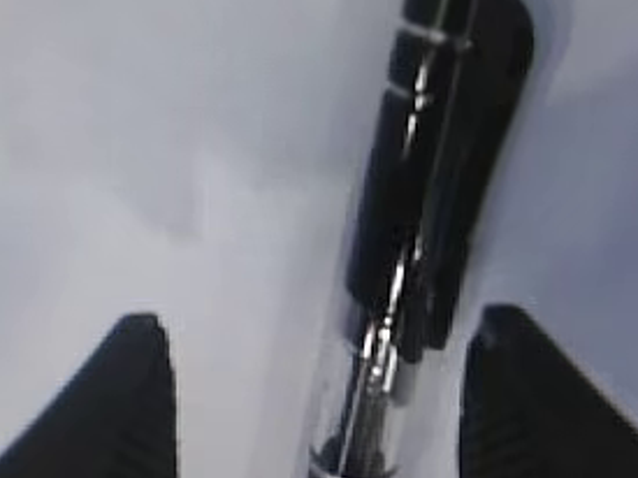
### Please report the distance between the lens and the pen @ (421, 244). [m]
0.138 meters

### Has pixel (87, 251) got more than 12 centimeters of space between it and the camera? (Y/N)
Y

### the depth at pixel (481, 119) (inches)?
5.2 inches

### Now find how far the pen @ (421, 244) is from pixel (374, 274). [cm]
0.7 centimeters

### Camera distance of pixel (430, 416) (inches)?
6.1 inches

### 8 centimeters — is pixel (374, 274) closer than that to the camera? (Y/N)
N

